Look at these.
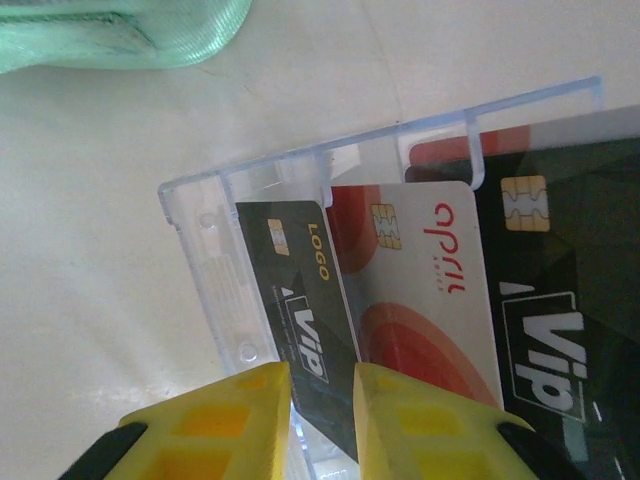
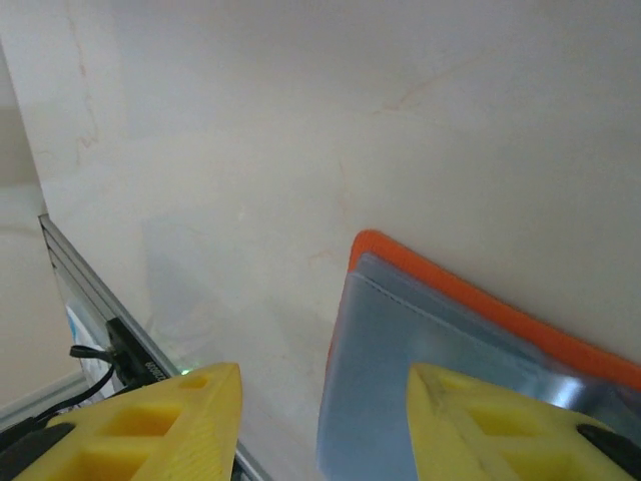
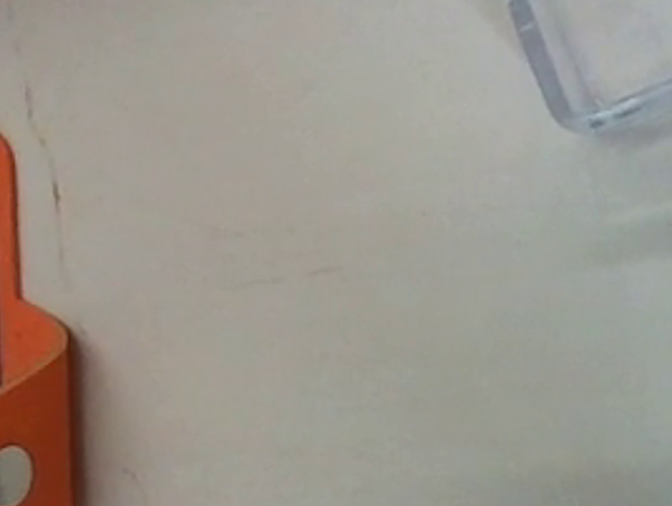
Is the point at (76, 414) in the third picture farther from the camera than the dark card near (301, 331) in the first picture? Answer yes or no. Yes.
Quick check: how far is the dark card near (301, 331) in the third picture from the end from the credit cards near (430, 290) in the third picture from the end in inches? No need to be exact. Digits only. 2
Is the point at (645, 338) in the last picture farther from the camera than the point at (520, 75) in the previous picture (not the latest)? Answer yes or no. Yes.
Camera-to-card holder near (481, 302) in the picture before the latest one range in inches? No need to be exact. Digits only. 4
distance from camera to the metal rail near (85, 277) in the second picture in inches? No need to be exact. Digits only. 16
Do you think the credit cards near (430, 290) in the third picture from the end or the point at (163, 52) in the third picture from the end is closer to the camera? credit cards near (430, 290) in the third picture from the end
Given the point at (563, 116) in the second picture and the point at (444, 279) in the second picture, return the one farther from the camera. point at (444, 279) in the second picture
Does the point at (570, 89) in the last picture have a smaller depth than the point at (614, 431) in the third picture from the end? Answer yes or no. No.
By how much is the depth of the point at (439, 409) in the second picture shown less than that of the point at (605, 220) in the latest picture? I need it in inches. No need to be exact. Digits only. 2
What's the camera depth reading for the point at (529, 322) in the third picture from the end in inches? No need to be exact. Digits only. 3
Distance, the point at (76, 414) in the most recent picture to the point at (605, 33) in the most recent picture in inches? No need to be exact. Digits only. 4
